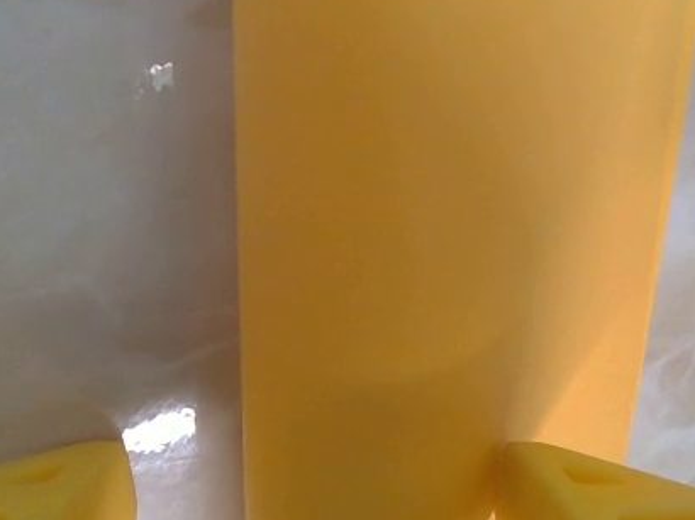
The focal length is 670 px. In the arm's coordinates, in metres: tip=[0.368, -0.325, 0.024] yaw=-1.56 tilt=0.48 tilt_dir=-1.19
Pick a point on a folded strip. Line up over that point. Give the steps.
Folded strip: at (455, 188)
Where the gripper would land: (300, 453)
Error right in the image ≈ 0.022 m
Error up in the image ≈ 0.038 m
Image right, in the arm's axes = (cos(yaw), sin(yaw)) = (cos(-1.56), sin(-1.56)) = (0.011, -1.000)
Image up, in the arm's axes = (-sin(yaw), cos(yaw)) = (1.000, 0.011)
Move = error right * image right + error up * image up = 0.022 * (0.011, -1.000) + 0.038 * (1.000, 0.011) = (0.038, -0.022) m
New position = tip + move = (0.368, -0.325) + (0.038, -0.022) = (0.406, -0.347) m
Length of the move = sqrt(0.038^2 + (-0.022)^2) = 0.044 m
Lined up to begin with (within 0.02 m)? 0.044 >= 0.02, so no
